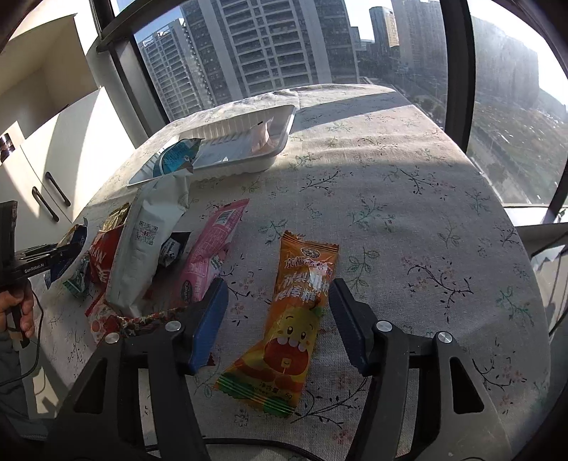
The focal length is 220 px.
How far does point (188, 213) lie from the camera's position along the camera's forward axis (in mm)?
246

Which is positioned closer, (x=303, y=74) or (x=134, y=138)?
(x=303, y=74)

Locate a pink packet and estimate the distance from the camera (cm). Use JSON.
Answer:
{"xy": [213, 255], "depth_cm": 16.8}

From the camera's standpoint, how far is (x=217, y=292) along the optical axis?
0.332 feet

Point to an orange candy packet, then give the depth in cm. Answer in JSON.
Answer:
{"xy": [295, 319], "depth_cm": 11.1}

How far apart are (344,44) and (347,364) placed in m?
0.748

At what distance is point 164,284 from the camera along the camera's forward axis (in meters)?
0.178

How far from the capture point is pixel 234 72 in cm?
59.7

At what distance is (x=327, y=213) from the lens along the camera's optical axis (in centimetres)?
19.1

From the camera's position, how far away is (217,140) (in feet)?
1.288

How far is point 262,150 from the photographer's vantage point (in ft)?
0.901

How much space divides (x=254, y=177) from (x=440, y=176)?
22.1 cm

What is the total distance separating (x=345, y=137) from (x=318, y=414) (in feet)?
1.014

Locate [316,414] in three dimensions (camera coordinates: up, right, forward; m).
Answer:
(-0.104, 0.022, 0.088)

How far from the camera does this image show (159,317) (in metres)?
0.120

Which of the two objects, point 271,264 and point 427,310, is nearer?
point 427,310

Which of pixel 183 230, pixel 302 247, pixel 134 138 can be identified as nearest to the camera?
pixel 302 247

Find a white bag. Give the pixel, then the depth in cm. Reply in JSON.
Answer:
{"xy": [149, 241], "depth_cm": 15.0}

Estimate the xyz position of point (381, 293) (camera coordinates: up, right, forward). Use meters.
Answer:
(-0.044, 0.070, 0.130)

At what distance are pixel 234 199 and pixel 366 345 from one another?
0.205 meters
